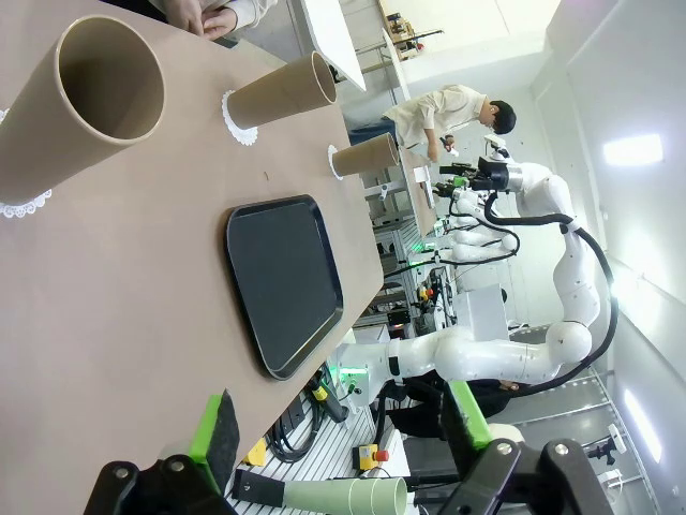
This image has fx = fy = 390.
[request] Not the pixel distance, the real one: how far is pixel <34, 206> from pixel <329, 384>?
[reply] From pixel <34, 206> to pixel <329, 384> it is 84.6 cm.
[request] Find the depth of pixel <632, 349>.
[reply] The distance between the lens and pixel <632, 349> is 317.7 cm.
[request] Depth estimate for pixel <551, 359>, please.
[reply] The estimated depth of pixel <551, 359> from the camera is 89.4 cm.
